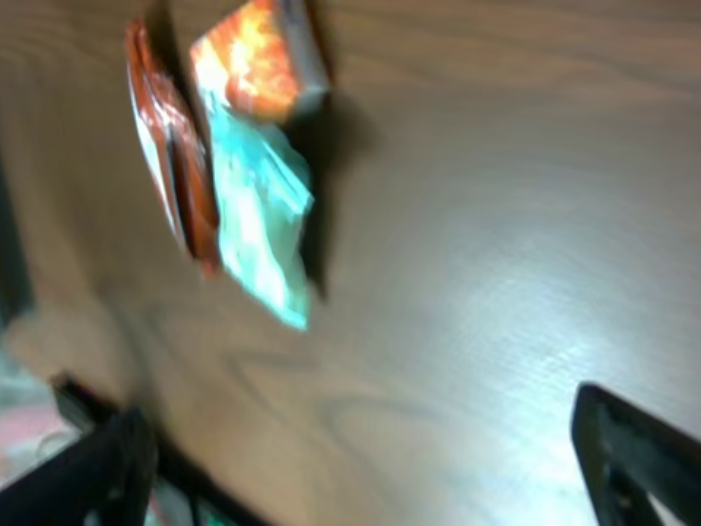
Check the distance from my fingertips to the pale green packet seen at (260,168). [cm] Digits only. 15.7
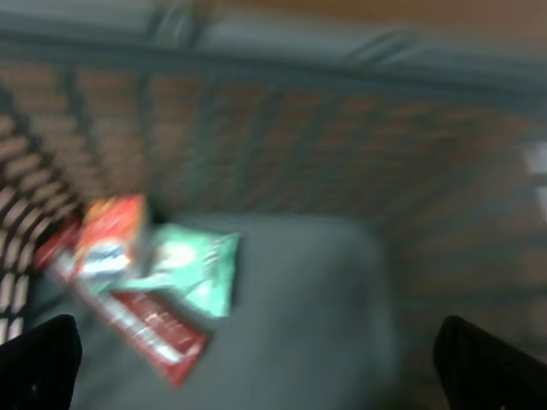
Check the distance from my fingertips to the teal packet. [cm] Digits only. 26.3
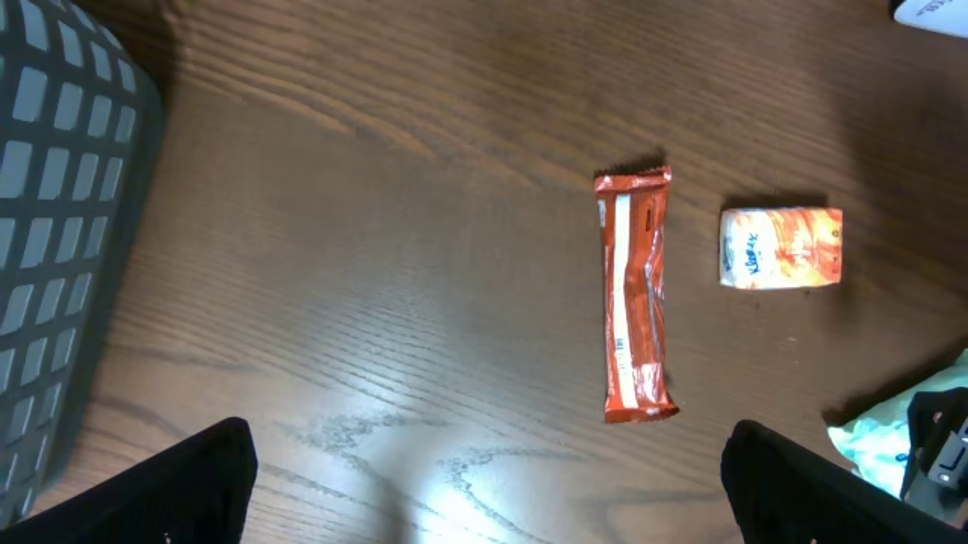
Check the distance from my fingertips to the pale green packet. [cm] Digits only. 40.4
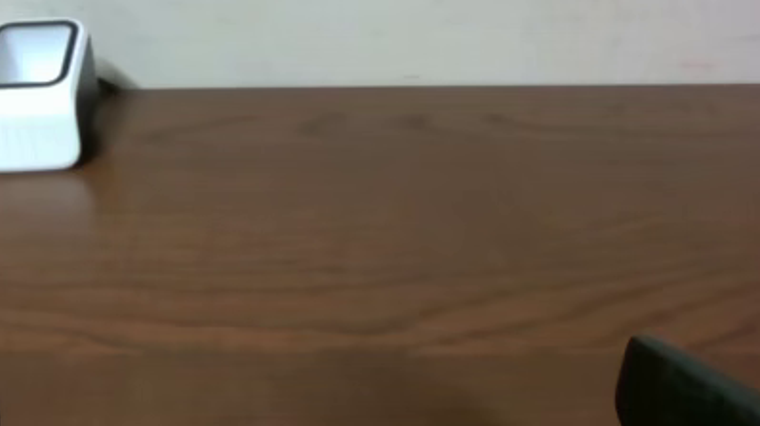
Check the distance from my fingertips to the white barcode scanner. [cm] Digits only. 42.2
